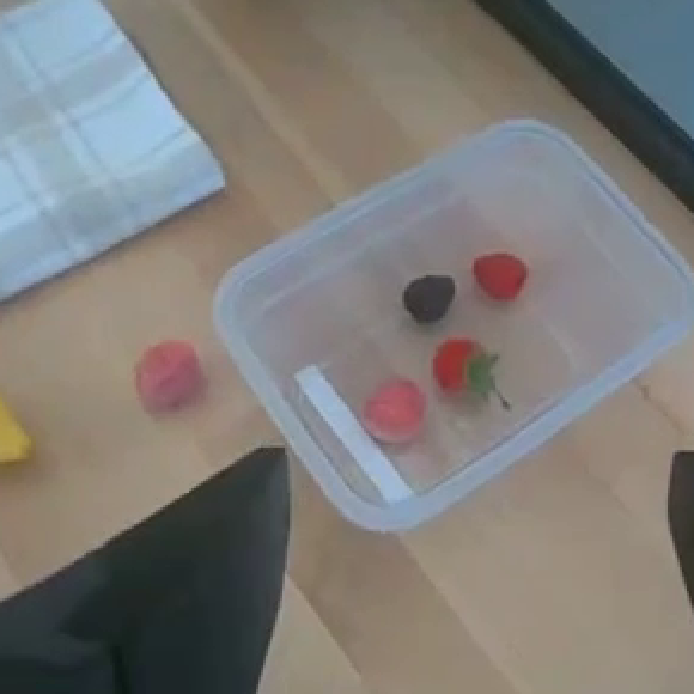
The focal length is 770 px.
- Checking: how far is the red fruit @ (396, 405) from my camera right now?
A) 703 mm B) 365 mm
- B
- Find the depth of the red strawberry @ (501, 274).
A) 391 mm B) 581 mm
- A
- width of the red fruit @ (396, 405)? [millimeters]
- 30 mm
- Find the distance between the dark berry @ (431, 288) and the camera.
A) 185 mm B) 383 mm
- B
